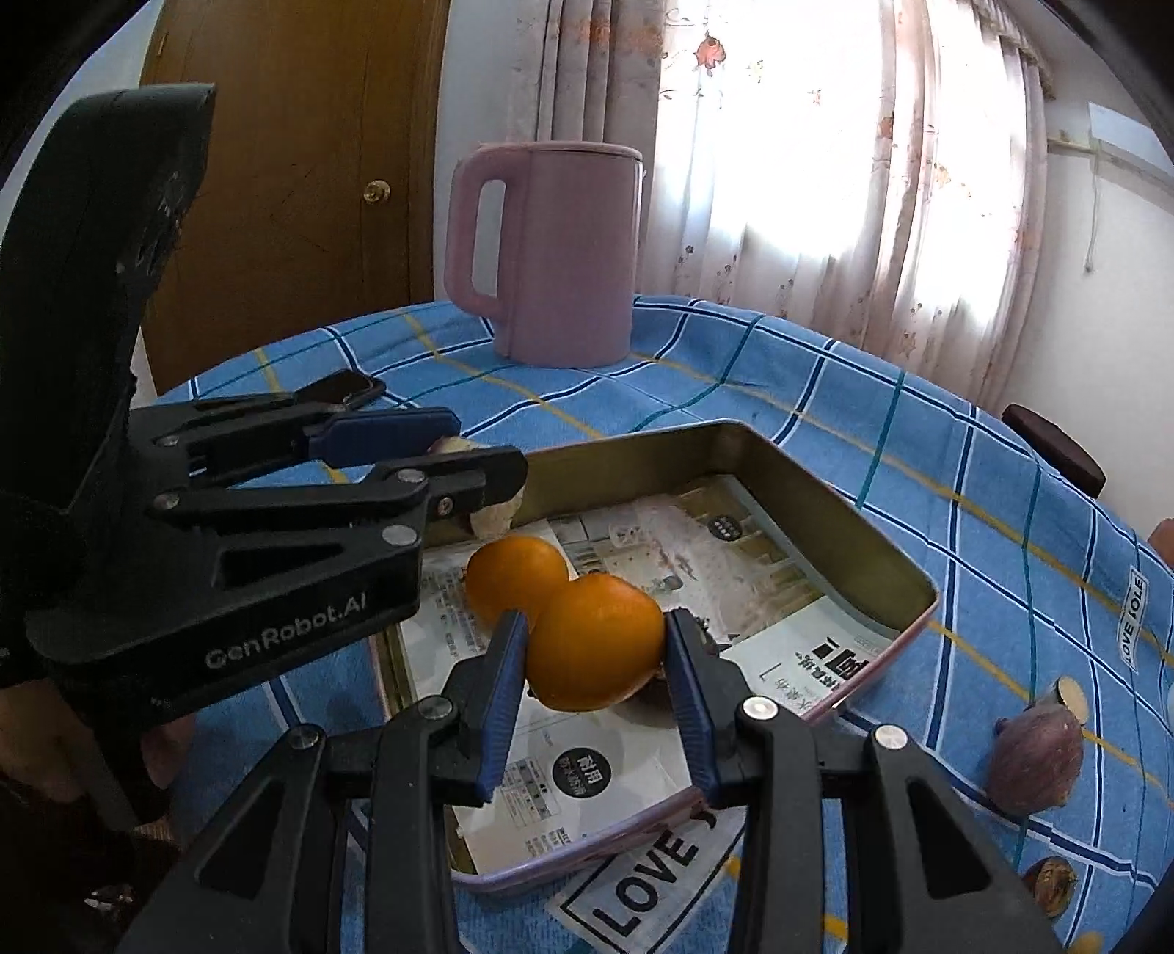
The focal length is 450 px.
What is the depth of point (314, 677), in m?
0.141
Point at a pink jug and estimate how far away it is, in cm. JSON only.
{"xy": [560, 310], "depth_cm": 37.5}
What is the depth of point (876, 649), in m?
0.162
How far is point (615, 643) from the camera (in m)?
0.104
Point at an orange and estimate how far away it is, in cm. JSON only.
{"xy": [596, 641], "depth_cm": 10.4}
